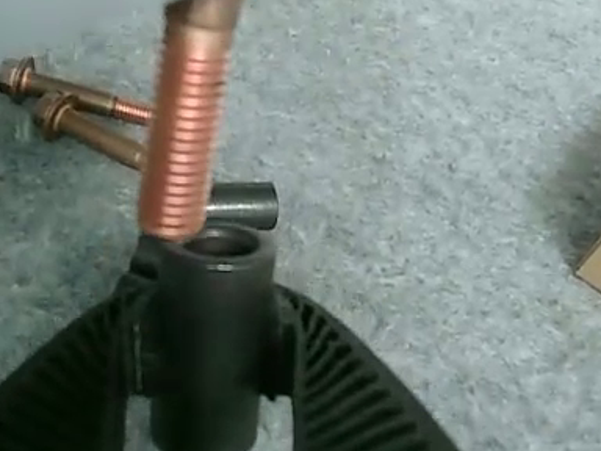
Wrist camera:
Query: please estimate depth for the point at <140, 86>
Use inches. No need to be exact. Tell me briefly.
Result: Roughly 12 inches from the viewpoint.
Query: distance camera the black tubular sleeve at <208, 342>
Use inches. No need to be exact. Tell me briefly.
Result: Around 4 inches.
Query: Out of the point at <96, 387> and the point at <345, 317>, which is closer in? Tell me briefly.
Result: Looks like the point at <96, 387>.
